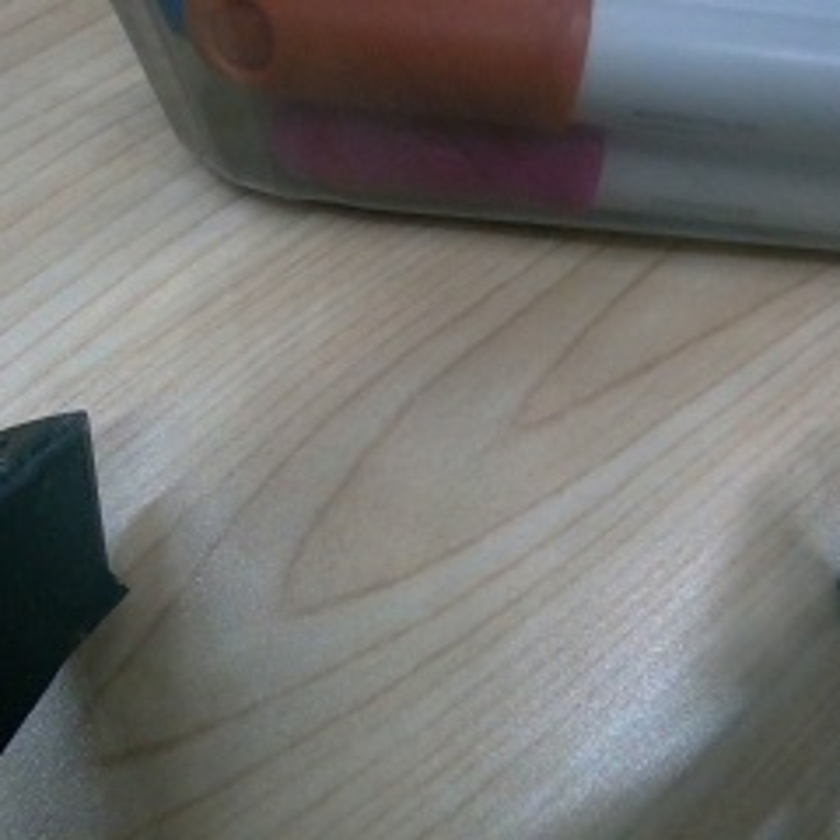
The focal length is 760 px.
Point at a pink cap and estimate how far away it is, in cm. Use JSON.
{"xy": [369, 155], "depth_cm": 10.6}
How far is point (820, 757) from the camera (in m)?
0.09
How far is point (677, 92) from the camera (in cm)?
9.2
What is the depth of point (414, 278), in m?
0.12
